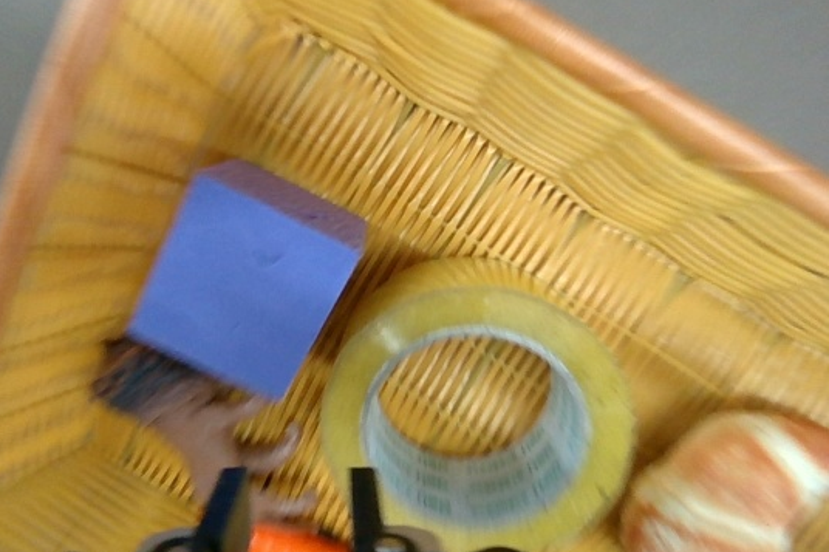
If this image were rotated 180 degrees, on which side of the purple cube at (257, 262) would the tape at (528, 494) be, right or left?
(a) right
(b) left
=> b
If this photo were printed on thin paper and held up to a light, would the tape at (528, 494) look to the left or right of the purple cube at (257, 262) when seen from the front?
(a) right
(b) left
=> a
